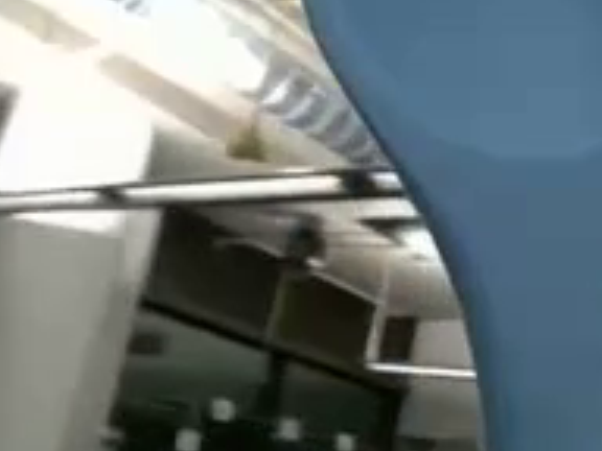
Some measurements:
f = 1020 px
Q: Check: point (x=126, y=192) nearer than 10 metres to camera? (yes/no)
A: Yes.
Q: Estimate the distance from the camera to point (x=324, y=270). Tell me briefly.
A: 5.72 metres from the camera.
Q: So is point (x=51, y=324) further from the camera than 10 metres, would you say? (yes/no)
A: No.
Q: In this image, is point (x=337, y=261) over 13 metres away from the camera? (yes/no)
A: No.
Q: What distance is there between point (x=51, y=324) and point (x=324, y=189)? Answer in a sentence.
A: It's about 2.09 metres.
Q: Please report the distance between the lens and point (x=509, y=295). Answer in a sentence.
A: I'd say 0.10 metres.
